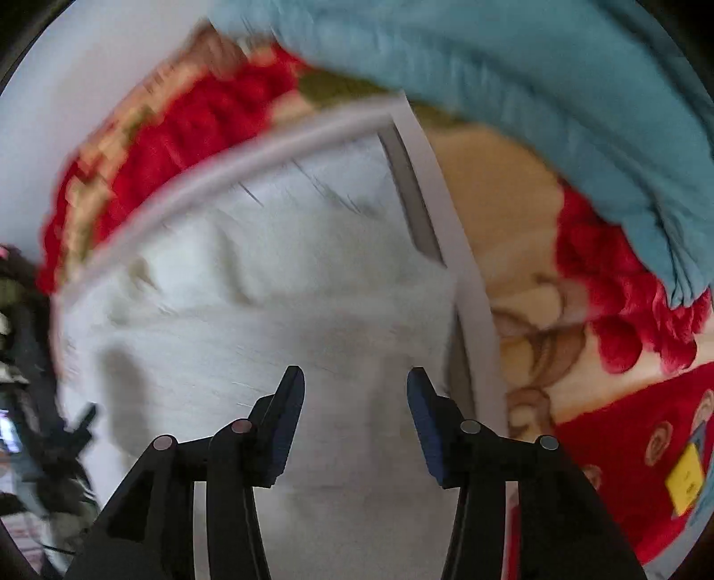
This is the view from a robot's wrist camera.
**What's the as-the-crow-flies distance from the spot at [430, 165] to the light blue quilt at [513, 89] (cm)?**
approximately 15 centimetres

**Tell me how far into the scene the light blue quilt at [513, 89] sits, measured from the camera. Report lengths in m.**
approximately 0.20 metres

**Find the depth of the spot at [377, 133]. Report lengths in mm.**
approximately 249 millimetres

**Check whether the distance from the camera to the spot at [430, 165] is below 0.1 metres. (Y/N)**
N

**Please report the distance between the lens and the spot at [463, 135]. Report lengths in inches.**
approximately 9 inches

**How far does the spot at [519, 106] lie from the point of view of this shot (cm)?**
approximately 20 centimetres

